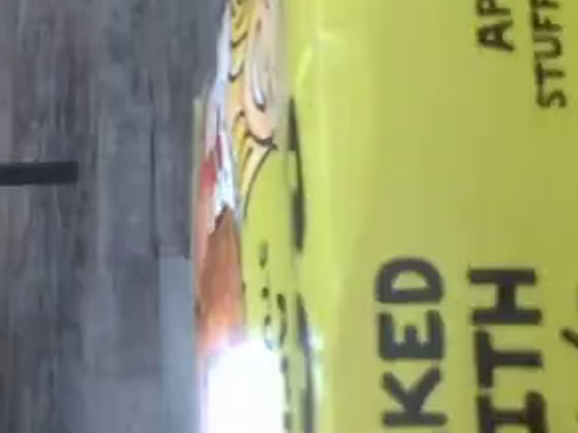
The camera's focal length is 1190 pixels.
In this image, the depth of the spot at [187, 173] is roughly 101.6 cm.
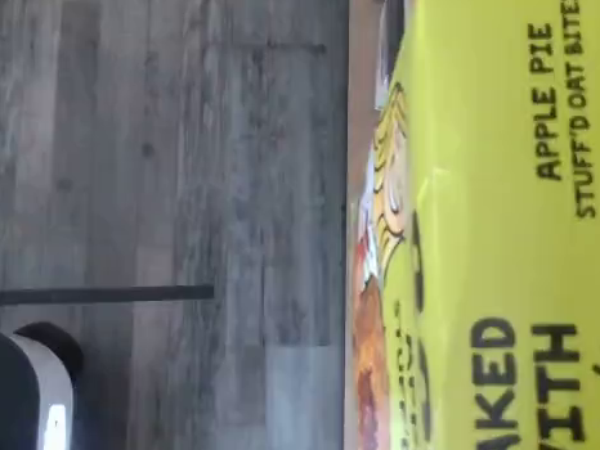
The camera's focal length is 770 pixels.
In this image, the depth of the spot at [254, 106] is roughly 109.0 cm.
